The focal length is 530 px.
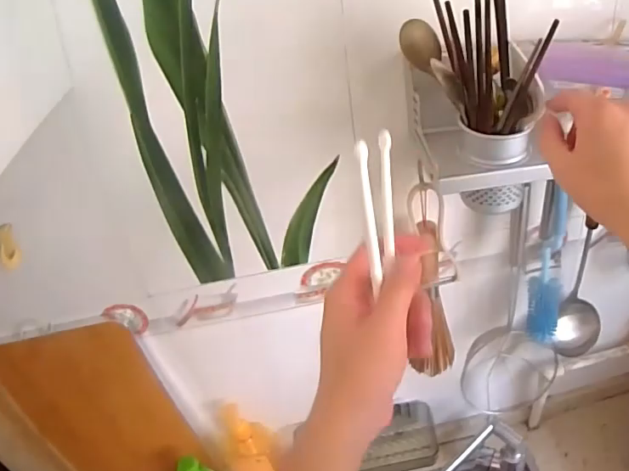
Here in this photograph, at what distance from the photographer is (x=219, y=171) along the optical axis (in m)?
0.593

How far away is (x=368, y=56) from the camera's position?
52.6 centimetres

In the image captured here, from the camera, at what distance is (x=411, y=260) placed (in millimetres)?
362

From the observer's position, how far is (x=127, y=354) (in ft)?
2.473

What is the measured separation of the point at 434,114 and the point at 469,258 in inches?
10.55

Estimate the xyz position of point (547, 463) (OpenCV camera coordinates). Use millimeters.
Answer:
(425, 438, 859)

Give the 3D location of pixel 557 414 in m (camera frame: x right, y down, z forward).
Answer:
(0.473, 0.362, 0.924)

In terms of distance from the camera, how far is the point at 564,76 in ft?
1.449

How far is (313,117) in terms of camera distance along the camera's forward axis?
0.562 meters

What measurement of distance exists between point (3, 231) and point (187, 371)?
0.352m

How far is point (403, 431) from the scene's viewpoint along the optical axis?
0.910 meters

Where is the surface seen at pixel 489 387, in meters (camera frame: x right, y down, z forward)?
(0.284, 0.253, 0.809)

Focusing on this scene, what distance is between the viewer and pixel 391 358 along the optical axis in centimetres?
34.0

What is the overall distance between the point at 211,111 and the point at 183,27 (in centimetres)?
9.9

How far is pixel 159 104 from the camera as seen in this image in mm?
536
